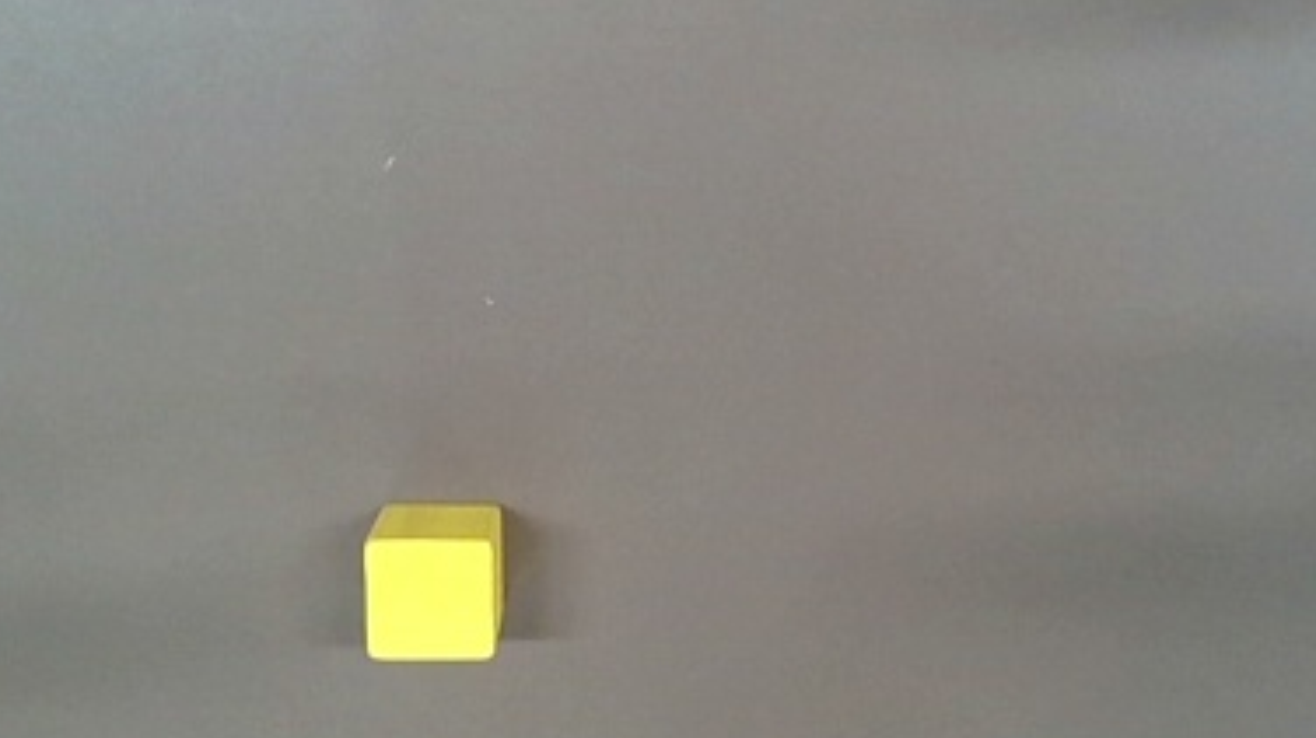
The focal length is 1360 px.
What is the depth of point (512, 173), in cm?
54.3
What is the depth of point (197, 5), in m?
0.530
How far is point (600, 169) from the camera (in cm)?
54.2
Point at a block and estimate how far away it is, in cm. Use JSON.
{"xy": [428, 582], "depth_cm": 52.5}
